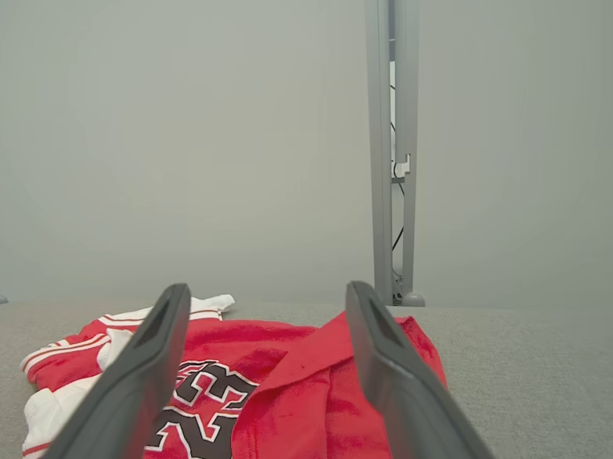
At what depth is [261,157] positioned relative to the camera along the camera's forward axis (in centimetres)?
71.0

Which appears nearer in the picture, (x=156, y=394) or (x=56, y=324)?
(x=156, y=394)

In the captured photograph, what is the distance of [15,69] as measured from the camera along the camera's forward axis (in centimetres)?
72.4

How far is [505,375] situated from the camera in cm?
31.7

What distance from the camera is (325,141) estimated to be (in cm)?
68.7

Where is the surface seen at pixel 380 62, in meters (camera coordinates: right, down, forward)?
(0.113, -0.261, 0.643)

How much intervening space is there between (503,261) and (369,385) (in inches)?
27.48

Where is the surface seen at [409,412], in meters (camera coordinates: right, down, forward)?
(0.018, 0.033, 0.069)

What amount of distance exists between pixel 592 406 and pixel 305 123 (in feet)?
1.79

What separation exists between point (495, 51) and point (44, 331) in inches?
29.01

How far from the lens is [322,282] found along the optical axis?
765 millimetres

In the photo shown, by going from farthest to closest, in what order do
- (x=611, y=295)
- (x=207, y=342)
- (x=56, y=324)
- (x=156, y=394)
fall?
(x=611, y=295) > (x=56, y=324) > (x=207, y=342) > (x=156, y=394)

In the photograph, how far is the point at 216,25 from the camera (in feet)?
2.15

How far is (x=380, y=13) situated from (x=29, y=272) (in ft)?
3.07

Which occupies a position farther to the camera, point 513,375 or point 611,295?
point 611,295

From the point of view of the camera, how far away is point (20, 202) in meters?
0.82

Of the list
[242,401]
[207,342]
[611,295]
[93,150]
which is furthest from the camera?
[93,150]

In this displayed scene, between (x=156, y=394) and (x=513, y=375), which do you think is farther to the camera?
(x=513, y=375)

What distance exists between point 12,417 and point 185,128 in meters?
0.55

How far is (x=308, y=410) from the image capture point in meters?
0.25

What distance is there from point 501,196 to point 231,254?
0.49 m

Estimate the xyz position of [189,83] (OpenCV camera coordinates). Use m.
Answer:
(-0.210, -0.260, 0.690)

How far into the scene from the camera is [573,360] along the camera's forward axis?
0.34 meters
